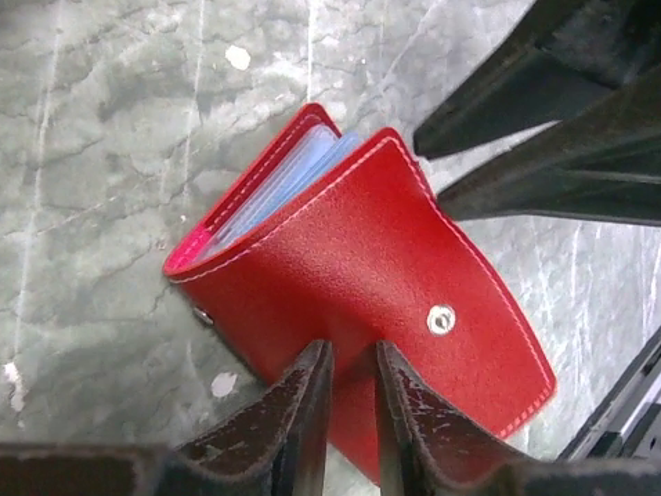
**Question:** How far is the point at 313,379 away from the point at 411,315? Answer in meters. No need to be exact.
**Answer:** 0.05m

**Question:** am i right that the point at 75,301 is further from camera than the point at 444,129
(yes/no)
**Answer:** No

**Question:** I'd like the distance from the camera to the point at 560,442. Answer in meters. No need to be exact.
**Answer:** 0.30m

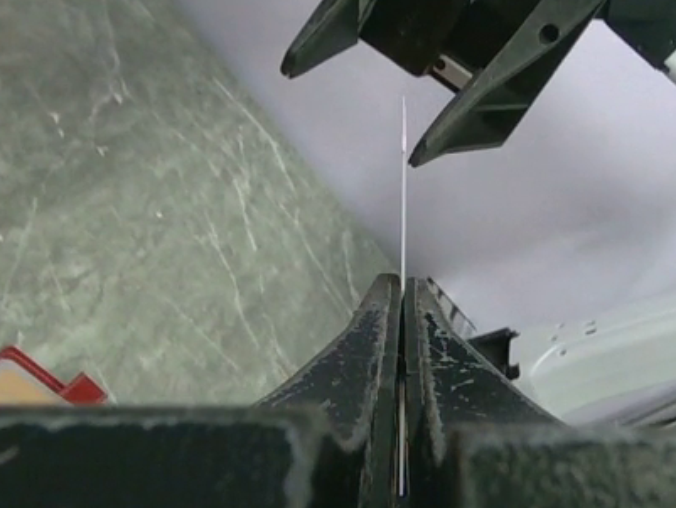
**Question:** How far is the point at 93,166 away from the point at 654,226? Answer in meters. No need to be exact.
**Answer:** 0.58m

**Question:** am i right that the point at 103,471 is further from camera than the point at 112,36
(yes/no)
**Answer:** No

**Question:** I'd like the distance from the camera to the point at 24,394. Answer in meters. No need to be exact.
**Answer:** 0.38m

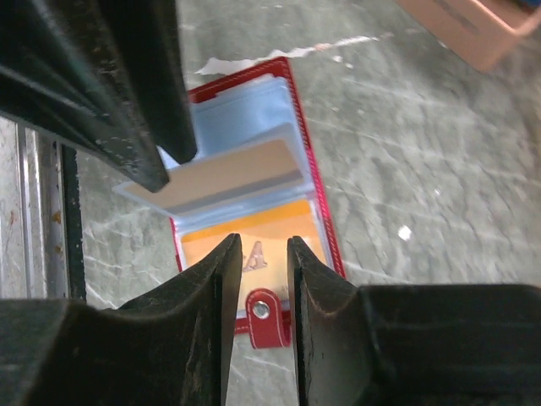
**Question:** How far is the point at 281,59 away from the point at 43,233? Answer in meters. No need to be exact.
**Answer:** 0.22m

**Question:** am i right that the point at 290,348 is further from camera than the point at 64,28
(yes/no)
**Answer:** Yes

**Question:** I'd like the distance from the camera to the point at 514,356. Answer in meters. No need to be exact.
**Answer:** 0.03m

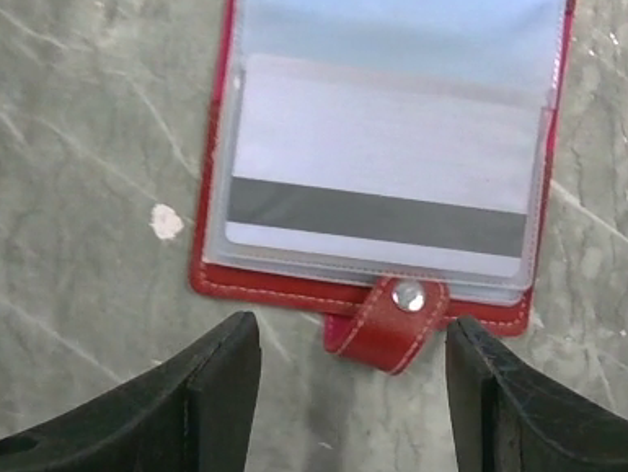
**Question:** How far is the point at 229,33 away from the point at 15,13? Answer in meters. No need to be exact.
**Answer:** 0.06m

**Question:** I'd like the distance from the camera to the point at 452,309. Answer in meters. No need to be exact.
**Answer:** 0.19m

